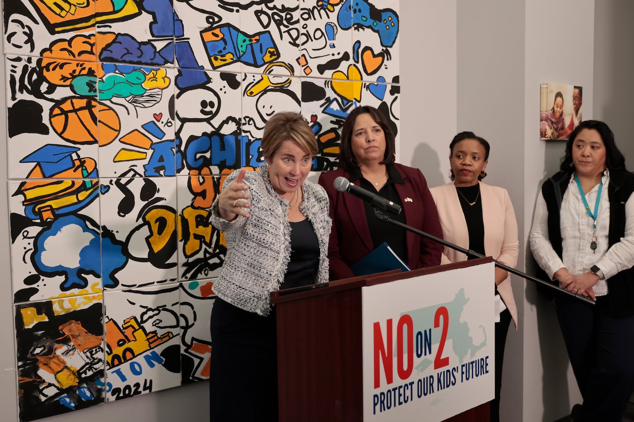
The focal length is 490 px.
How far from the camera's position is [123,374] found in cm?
227

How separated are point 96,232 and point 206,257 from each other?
53 cm

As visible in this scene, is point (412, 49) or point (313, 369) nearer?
point (313, 369)

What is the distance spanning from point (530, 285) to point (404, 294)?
206 cm

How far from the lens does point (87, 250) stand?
7.01ft

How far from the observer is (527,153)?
3094 mm

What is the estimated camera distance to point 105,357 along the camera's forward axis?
2213mm

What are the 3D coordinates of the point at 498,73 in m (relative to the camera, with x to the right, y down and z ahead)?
(1.17, -0.89, 3.18)

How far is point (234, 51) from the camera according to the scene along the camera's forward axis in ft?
8.06

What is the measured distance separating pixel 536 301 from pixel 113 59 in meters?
2.83

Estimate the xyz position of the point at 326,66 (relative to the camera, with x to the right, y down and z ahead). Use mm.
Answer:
(56, -811, 2764)

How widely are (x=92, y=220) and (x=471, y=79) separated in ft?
8.25

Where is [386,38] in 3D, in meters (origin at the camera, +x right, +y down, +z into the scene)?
(0.42, -1.04, 2.97)

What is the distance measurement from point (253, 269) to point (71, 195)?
0.88 metres

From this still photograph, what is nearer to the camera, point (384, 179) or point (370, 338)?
point (370, 338)

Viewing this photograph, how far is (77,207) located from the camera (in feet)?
6.90

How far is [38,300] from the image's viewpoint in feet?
6.70

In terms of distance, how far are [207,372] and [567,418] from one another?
2512mm

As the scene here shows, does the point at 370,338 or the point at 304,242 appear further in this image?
the point at 304,242

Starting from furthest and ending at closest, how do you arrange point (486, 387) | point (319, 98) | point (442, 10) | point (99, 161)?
point (442, 10), point (319, 98), point (99, 161), point (486, 387)

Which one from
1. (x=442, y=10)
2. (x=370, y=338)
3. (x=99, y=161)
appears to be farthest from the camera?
(x=442, y=10)

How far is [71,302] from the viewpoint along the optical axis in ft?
6.93

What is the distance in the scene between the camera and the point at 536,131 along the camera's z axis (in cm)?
313
